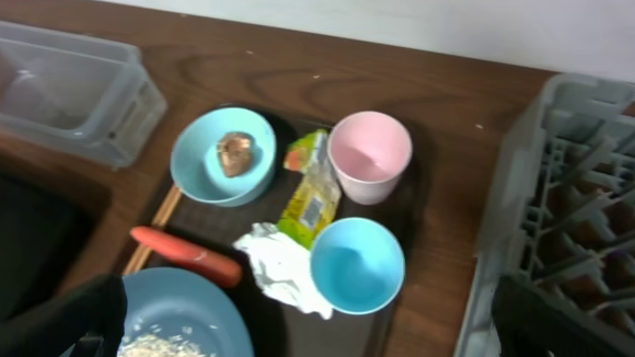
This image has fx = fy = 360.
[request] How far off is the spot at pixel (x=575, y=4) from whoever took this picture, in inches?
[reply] 14.2 in.
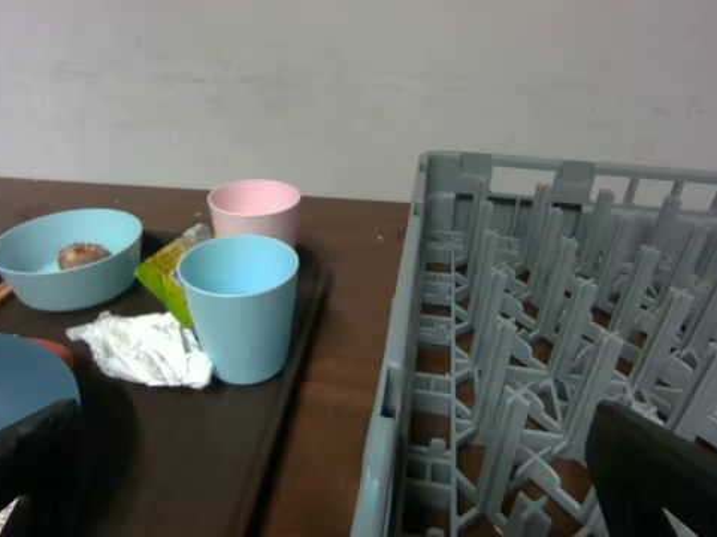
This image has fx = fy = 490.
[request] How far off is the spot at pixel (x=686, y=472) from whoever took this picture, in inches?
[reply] 2.6 in.
